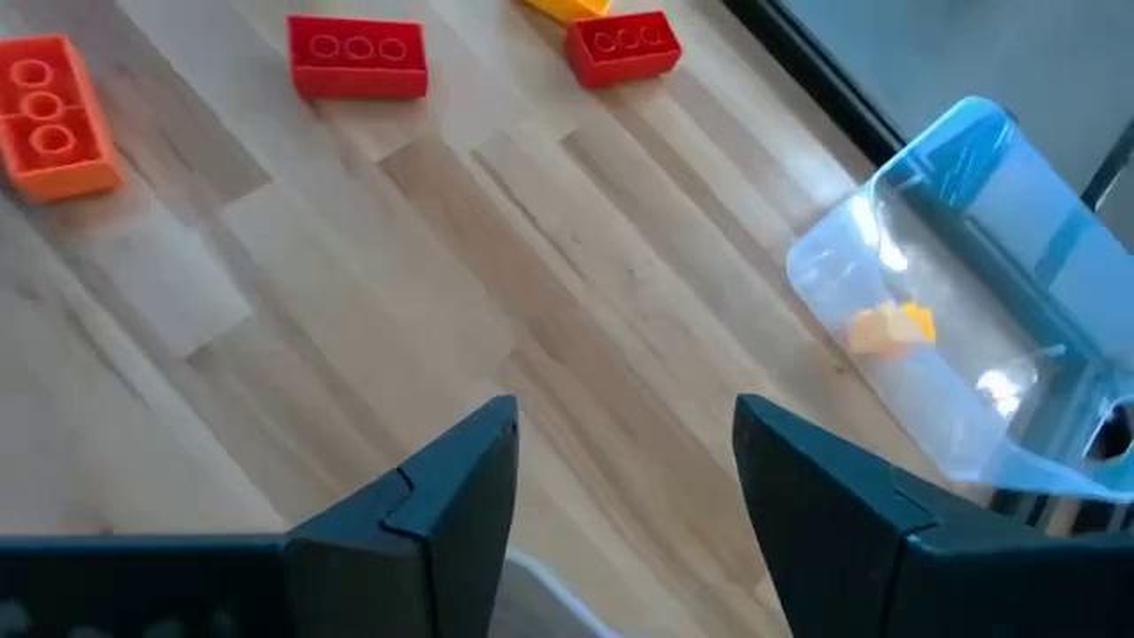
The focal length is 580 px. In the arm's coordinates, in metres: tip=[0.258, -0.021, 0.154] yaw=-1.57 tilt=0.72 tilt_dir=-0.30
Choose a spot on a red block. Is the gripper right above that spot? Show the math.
Red block: at (357, 55)
Where the gripper would land: (507, 474)
Error right in the picture: about -0.087 m
Error up in the picture: about 0.200 m
Picture right, in the arm's axes = (cos(yaw), sin(yaw)) = (cos(-1.57), sin(-1.57)) = (0.001, -1.000)
Picture up, in the arm's axes = (-sin(yaw), cos(yaw)) = (1.000, 0.001)
Move = error right * picture right + error up * picture up = -0.087 * (0.001, -1.000) + 0.200 * (1.000, 0.001) = (0.200, 0.087) m
New position = tip + move = (0.258, -0.021) + (0.200, 0.087) = (0.458, 0.066) m
Length of the move = sqrt(0.200^2 + 0.087^2) = 0.218 m
Lined up (within 0.02 m)? 0.218 >= 0.02, so no
